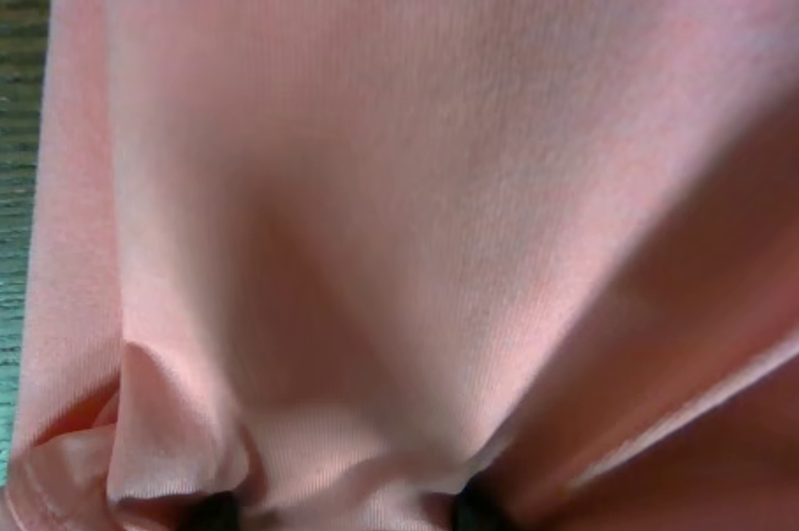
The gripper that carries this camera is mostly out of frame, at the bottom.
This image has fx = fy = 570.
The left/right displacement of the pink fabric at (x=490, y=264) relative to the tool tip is 0.019 m right.
